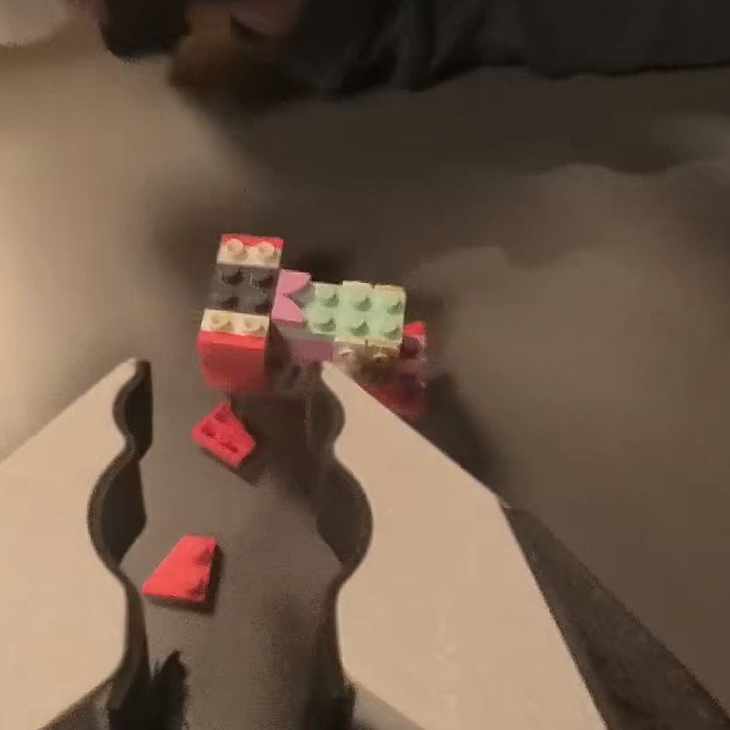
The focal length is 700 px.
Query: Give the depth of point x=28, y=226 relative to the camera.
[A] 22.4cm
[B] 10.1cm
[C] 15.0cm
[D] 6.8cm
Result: [A] 22.4cm
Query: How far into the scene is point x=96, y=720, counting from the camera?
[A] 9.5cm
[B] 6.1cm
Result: [B] 6.1cm
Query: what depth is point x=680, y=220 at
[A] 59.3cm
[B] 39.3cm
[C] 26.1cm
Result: [C] 26.1cm
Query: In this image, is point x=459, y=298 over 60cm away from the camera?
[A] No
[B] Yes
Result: [A] No
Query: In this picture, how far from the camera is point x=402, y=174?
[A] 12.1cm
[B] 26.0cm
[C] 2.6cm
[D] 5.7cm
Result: [B] 26.0cm
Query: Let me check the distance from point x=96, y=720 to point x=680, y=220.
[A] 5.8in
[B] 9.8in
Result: [B] 9.8in
